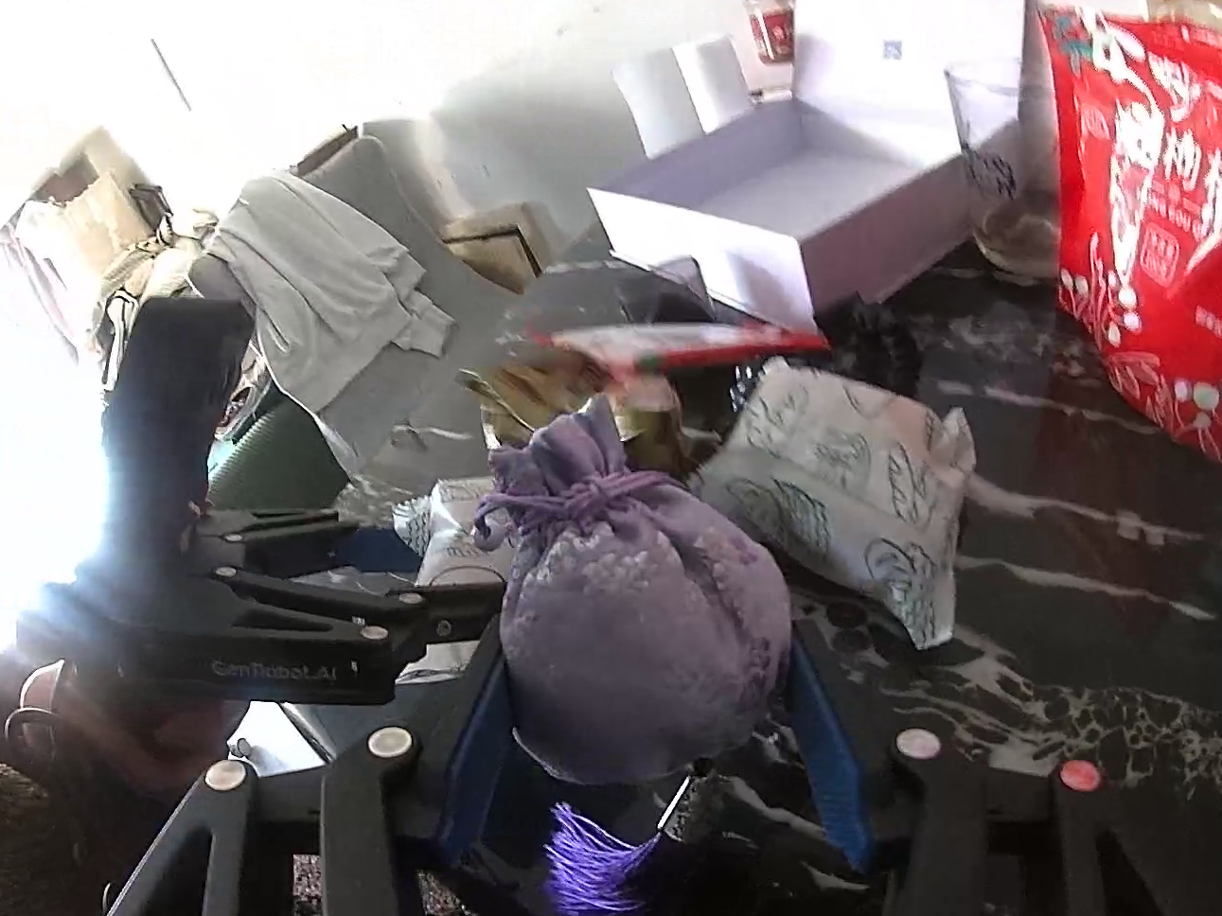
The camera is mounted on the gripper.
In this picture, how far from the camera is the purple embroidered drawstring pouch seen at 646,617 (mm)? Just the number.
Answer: 98
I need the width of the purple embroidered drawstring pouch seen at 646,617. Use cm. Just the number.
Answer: 5.3
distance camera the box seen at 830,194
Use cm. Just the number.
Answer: 39.2
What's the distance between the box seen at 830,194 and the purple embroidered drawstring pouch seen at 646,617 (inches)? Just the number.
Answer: 15.9
